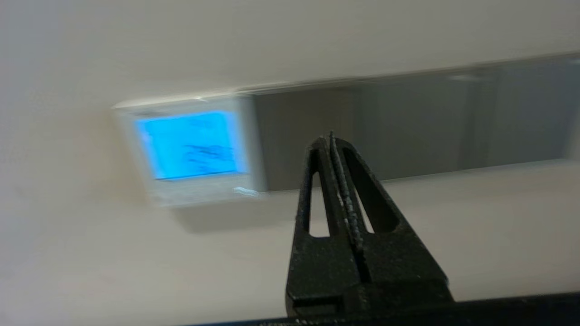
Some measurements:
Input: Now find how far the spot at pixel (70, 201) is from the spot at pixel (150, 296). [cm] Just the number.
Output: 12.1
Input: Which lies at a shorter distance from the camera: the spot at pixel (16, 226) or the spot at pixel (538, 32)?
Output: spot at pixel (538, 32)
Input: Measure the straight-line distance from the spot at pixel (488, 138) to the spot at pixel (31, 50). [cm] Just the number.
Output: 33.5
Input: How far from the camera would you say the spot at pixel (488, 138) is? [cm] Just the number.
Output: 22.9
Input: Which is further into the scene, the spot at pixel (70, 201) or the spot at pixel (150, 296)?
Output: spot at pixel (150, 296)
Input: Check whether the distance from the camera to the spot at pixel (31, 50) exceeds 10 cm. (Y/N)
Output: Y.
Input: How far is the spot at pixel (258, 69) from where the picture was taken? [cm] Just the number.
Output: 20.6
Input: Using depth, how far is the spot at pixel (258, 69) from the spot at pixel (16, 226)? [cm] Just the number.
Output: 24.3
